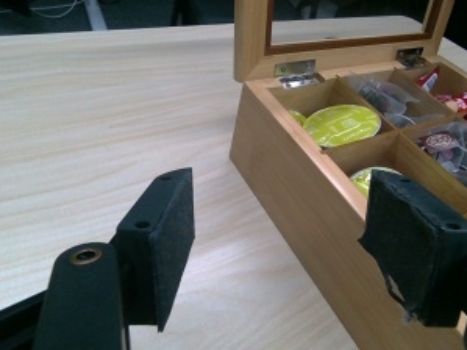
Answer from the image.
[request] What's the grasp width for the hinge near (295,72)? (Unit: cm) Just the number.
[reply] 1.9
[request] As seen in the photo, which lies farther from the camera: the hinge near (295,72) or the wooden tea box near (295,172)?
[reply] hinge
